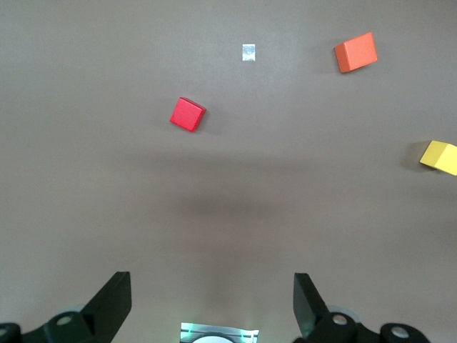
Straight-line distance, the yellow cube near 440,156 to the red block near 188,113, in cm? approximately 48.6 centimeters
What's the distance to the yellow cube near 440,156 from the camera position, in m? approximately 0.525 meters
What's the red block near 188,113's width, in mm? approximately 50 millimeters
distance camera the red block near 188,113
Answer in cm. approximately 51.1 centimeters
